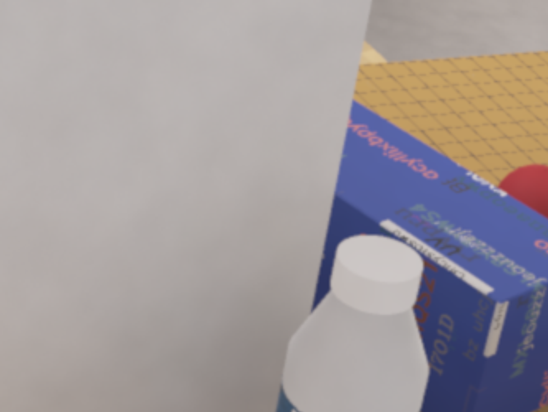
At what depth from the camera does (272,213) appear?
709mm

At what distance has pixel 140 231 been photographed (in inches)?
26.75

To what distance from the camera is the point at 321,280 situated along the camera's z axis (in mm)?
847

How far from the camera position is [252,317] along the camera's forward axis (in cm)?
73.1

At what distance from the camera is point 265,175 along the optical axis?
697 mm

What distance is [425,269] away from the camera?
0.80 metres
